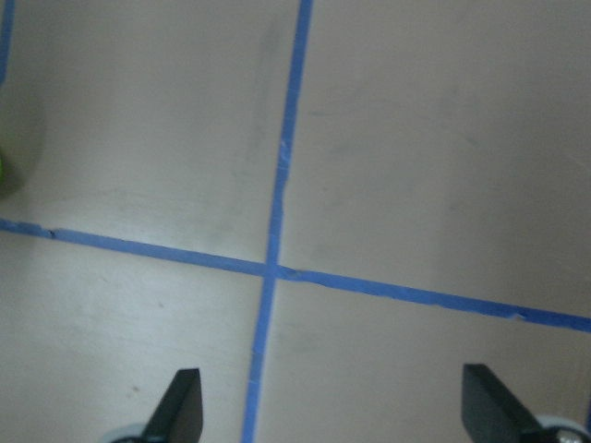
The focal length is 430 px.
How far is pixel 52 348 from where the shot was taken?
13.71 inches

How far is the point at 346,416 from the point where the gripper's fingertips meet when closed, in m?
0.183

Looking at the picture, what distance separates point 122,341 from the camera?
1.117 feet

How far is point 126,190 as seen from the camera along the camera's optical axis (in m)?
0.338

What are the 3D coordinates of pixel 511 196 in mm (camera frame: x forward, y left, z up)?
(302, -150, 18)

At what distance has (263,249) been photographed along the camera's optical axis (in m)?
0.325

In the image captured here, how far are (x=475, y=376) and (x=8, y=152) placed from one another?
0.378 m

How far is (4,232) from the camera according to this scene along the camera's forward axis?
35.2cm

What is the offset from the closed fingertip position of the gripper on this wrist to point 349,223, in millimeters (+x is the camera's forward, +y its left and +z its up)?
(156, -27, 56)

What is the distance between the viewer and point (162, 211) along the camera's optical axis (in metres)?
0.334

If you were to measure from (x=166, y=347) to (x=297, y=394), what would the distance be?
10.8cm

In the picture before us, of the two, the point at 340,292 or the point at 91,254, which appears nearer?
the point at 340,292

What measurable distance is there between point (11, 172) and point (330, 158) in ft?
0.853

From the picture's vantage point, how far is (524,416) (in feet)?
0.364

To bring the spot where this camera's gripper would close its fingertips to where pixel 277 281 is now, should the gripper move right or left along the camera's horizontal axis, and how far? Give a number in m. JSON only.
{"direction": "left", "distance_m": 0.027}

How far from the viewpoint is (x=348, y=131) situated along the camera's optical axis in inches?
12.40

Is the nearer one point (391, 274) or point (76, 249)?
point (391, 274)

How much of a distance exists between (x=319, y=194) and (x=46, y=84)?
237 mm

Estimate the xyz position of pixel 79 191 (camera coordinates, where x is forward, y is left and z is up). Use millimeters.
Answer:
(342, 174, 24)

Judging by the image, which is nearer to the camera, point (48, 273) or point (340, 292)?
point (340, 292)

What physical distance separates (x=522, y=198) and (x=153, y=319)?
0.944 feet

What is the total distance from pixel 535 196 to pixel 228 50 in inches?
9.70

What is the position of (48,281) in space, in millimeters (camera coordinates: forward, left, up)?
(348, 202, -48)

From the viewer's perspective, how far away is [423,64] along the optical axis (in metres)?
0.307

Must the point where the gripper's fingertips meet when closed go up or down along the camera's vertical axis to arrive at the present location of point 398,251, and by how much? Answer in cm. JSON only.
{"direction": "up", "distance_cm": 3.6}
